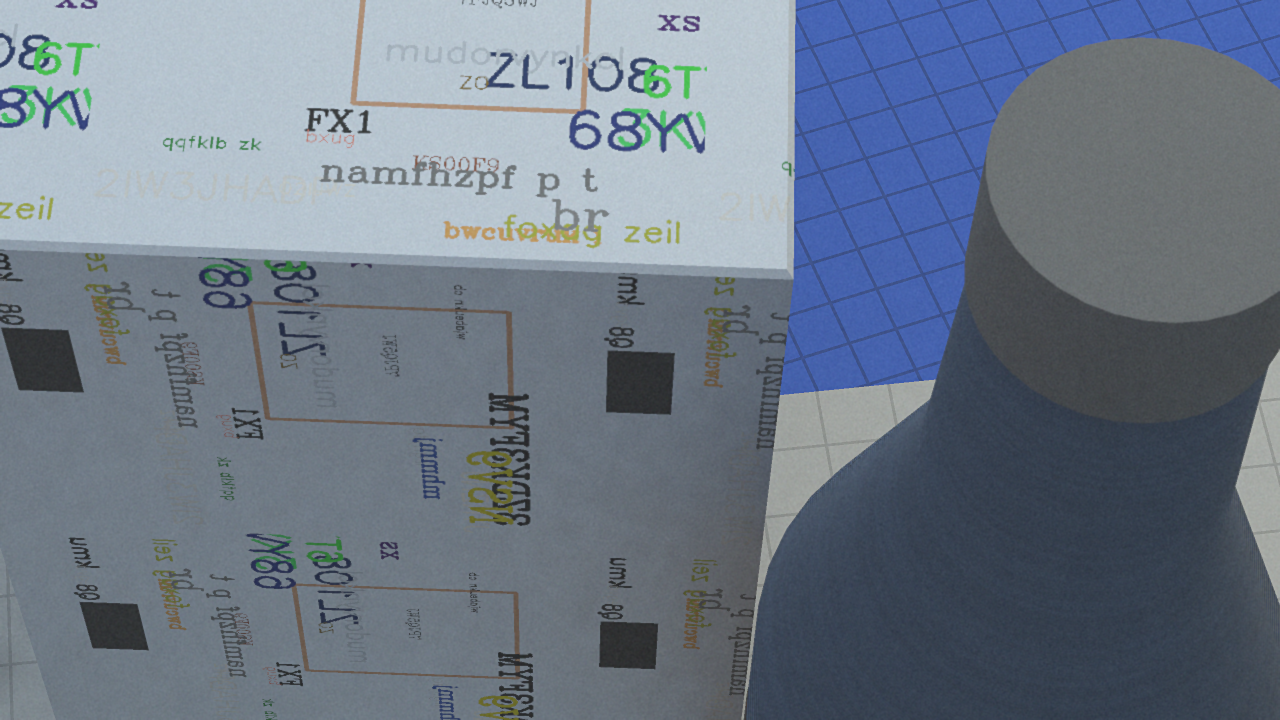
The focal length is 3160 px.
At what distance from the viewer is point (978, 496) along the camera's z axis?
11.95 inches

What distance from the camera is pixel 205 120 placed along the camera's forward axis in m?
0.349

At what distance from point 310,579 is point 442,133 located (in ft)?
0.263

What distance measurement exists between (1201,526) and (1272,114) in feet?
0.152

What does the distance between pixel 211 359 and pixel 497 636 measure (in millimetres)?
75

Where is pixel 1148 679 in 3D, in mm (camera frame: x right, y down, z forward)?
(52, 32, 320)

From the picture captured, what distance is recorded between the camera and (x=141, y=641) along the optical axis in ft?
1.387

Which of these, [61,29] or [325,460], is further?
[325,460]

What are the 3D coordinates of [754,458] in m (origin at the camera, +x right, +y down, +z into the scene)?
(0.014, 0.012, 0.375)

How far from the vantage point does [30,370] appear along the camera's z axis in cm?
36.3

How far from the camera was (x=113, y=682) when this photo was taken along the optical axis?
43.4cm

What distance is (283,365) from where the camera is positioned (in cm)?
36.0

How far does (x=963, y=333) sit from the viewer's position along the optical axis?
0.294 m

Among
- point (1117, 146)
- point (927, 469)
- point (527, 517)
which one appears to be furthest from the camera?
point (527, 517)

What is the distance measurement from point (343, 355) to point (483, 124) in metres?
0.031

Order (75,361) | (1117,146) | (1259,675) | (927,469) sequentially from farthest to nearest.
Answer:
(75,361), (1259,675), (927,469), (1117,146)

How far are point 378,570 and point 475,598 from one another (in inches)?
0.55

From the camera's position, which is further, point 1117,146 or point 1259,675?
point 1259,675

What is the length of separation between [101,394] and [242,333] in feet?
0.075

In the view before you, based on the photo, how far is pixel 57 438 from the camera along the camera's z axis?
0.376 meters

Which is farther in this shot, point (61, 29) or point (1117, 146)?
point (61, 29)

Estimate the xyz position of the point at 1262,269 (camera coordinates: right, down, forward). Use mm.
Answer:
(53, -8, 270)

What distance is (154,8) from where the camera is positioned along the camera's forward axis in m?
0.357
